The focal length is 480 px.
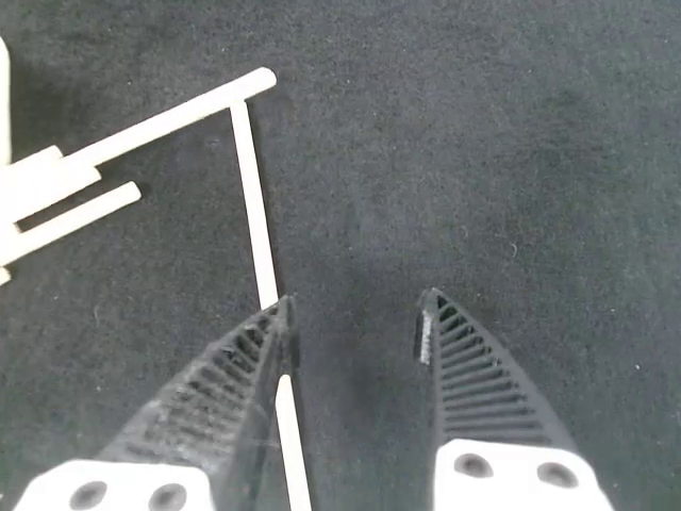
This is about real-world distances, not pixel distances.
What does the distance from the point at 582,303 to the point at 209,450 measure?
13.8 cm

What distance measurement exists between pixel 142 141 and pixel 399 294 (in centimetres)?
10.4

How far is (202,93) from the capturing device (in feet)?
0.569

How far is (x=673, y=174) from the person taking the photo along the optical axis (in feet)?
0.586

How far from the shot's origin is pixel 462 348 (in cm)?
11.2

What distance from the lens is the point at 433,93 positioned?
7.05 inches

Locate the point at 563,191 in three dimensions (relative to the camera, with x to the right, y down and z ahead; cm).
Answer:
(8.3, -2.0, 17.5)

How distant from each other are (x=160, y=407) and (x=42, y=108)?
0.430 feet

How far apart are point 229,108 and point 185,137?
0.019 metres

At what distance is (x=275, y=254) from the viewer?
0.540 ft

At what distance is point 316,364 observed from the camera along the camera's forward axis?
0.159 m

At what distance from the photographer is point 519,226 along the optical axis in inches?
6.76

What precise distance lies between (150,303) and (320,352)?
0.190 feet

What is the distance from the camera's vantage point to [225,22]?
0.588ft

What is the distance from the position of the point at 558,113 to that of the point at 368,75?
0.236 ft

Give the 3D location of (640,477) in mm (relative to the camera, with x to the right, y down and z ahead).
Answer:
(100, 75, 158)

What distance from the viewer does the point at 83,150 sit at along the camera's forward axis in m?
0.166

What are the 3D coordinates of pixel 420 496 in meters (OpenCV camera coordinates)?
(0.027, 0.079, 0.154)
